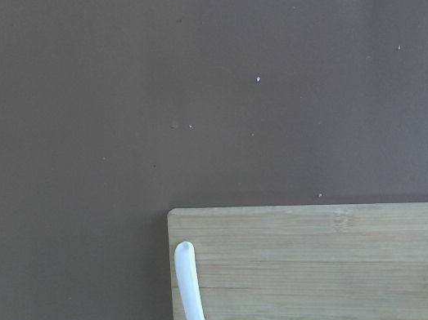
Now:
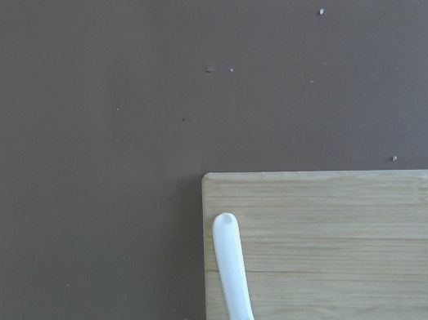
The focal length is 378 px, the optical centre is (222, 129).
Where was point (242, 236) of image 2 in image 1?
[199, 259]
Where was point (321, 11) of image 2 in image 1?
[257, 79]
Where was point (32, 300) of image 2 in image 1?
[41, 311]
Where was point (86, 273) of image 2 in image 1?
[82, 289]
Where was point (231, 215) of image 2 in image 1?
[189, 243]
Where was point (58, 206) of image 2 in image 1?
[60, 236]
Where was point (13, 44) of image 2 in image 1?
[23, 108]
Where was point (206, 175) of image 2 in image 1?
[171, 211]
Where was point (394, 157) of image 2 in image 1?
[320, 194]
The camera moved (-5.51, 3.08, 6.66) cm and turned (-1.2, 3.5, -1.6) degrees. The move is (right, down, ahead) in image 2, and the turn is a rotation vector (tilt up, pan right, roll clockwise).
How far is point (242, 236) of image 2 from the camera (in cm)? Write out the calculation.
Same point in image 1: (199, 259)
Lens distortion: small
With the camera's turn undone = (199, 259) rotated by (1.2, -3.5, 1.6) degrees = (172, 250)
Shift in x = 172 - 242 = -70 px
Pixels from centre = 172 - 222 = -50 px
Depth = (focal length * move right - pixels from centre * move ahead) / shift = (378 * (-5.51) - (-50) * 6.66) / (-70) = (-2082.78 - (-333)) / (-70) = -1749.78 / (-70) = 25.0 cm
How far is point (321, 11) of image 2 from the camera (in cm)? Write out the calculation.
Same point in image 1: (257, 79)
Lens distortion: small
With the camera's turn undone = (257, 79) rotated by (1.2, -3.5, 1.6) degrees = (235, 72)
Shift in x = 235 - 321 = -86 px
Pixels from centre = 235 - 222 = 13 px
Depth = (focal length * move right - pixels from centre * move ahead) / shift = (378 * (-5.51) - 13 * 6.66) / (-86) = (-2082.78 - 86.58) / (-86) = -2169.36 / (-86) = 25.2 cm
